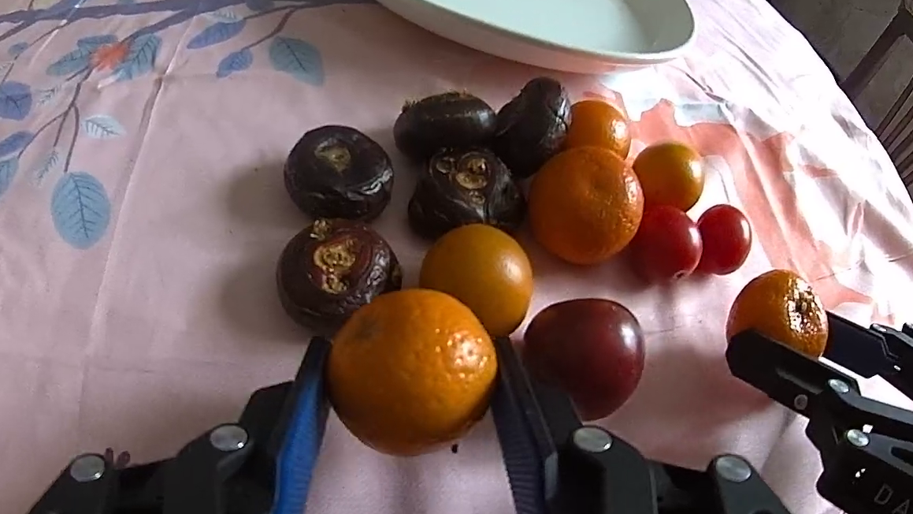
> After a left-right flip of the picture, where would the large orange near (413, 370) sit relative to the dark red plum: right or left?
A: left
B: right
B
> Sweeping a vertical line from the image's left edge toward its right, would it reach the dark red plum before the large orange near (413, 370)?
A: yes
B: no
B
